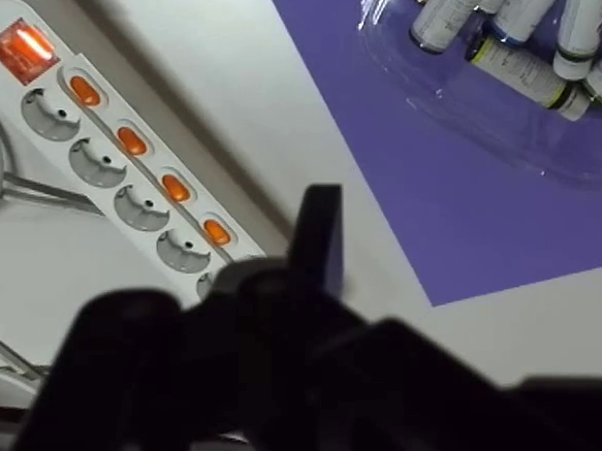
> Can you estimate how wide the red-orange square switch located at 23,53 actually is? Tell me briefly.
Something like 3.4cm.
